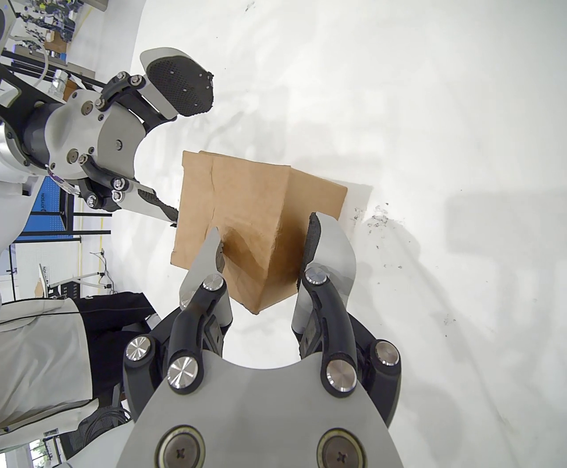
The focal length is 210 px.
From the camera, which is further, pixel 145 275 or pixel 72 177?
pixel 145 275

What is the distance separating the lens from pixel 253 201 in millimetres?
111

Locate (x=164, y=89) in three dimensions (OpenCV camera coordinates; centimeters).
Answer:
(-7.6, -10.8, 15.7)

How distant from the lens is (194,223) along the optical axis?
0.455 feet

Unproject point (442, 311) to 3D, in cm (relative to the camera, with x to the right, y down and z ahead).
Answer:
(10.9, 4.8, 12.4)

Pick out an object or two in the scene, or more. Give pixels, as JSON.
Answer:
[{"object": "blue panel", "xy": [56, 220]}]

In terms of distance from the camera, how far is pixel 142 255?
42.8 centimetres

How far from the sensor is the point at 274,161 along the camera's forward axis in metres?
0.207

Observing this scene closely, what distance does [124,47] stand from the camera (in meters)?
2.167

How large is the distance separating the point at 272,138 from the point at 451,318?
19.9 centimetres

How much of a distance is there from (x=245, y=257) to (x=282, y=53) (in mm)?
202

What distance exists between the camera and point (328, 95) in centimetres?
16.8

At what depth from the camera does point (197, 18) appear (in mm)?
281

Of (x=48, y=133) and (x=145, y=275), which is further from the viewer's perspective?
(x=145, y=275)

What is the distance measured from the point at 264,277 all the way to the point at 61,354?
764 millimetres

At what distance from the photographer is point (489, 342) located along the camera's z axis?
4.29 inches

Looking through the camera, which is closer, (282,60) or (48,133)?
(48,133)

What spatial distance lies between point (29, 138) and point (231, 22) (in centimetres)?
23.9
